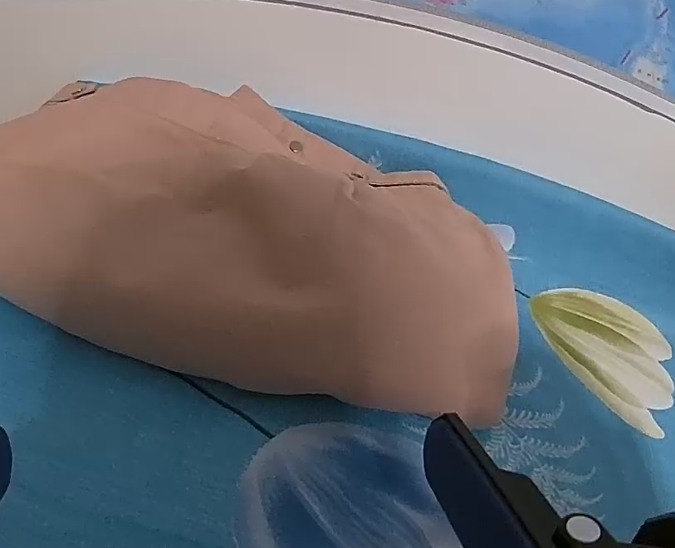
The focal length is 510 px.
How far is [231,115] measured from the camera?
1.237 feet

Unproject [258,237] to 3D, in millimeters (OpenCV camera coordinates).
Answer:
(-39, -18, 252)

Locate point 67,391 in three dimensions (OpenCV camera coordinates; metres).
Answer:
(-0.120, 0.054, 0.203)

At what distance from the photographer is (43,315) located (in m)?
0.217

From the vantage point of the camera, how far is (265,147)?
0.379 m

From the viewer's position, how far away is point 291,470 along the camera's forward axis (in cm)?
20.2

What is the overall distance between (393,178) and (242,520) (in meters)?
0.286

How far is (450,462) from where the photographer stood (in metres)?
0.105

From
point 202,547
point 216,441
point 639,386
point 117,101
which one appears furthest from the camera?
point 117,101

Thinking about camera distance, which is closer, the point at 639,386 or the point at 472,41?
the point at 639,386

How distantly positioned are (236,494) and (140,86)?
1.079 ft

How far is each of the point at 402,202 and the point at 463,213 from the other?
5.1 cm

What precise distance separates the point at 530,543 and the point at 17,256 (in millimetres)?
252

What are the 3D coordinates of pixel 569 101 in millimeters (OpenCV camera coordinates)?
(204, -142, 386)

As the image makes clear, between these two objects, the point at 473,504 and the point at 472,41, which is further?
the point at 472,41

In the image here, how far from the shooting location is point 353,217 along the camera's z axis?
0.848 feet

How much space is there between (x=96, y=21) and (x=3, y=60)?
13.6 centimetres

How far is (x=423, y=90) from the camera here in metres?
0.406

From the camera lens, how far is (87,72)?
435 mm

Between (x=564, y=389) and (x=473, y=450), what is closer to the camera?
(x=473, y=450)

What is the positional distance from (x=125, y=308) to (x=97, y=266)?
28 mm

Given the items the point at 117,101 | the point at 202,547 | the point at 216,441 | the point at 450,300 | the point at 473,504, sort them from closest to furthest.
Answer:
the point at 473,504 < the point at 202,547 < the point at 216,441 < the point at 450,300 < the point at 117,101

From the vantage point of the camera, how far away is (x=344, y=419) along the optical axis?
0.231 m
